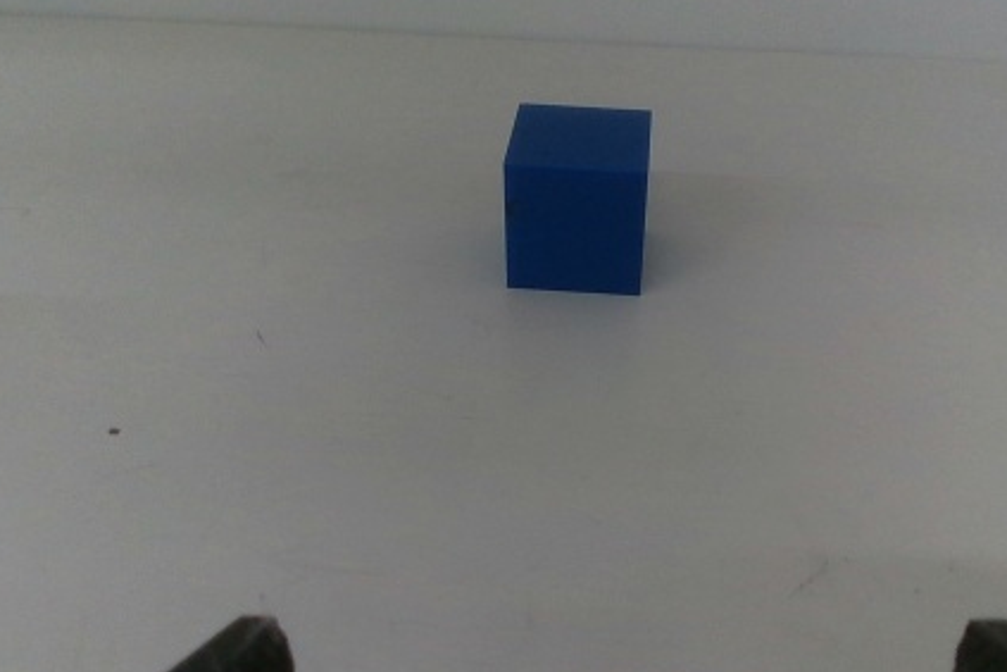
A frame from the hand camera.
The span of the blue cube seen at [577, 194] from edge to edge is 5.0 cm.
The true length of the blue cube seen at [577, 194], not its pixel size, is 7.2 cm.
